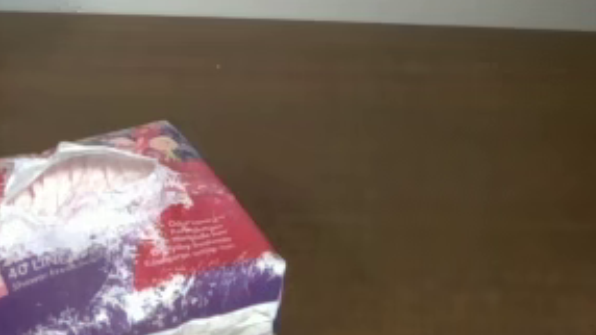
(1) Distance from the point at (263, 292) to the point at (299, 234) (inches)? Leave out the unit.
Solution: 4.0
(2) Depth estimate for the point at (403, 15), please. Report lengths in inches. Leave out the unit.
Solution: 25.1
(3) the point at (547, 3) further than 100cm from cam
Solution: Nope.
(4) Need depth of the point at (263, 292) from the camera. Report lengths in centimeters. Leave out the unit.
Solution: 28.0
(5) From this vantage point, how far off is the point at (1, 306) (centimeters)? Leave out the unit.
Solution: 24.3
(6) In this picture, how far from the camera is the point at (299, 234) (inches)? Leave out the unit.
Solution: 15.0
